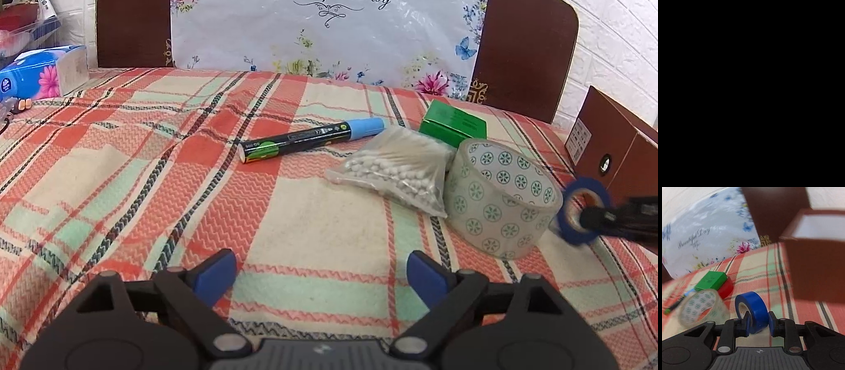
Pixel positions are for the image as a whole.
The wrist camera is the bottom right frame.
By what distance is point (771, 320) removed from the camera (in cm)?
10.2

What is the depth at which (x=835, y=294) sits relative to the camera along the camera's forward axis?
0.130 metres

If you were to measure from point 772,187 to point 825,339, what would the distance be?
1.356ft

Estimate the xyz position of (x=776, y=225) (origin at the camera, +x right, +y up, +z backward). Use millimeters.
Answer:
(74, 179, -375)

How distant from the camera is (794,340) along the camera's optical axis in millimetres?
62

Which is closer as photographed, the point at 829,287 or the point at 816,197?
the point at 829,287

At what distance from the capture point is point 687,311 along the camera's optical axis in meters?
0.200

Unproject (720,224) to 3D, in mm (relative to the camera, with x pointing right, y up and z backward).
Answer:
(-118, 189, -384)

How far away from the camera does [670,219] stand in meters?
0.379

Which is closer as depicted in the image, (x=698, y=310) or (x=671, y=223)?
(x=698, y=310)

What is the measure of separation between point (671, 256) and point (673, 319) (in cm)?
34.2

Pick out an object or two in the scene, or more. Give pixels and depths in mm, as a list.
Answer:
- green box (711, 281): 249 mm
- blue tape roll (753, 308): 117 mm
- brown open box (837, 261): 99 mm
- red box (726, 289): 254 mm

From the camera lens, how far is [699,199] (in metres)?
0.344

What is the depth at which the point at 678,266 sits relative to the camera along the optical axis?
0.488 meters

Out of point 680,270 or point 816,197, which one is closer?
point 816,197

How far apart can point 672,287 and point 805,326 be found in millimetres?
517

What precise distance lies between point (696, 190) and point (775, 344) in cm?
51.7

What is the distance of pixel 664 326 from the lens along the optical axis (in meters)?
0.234
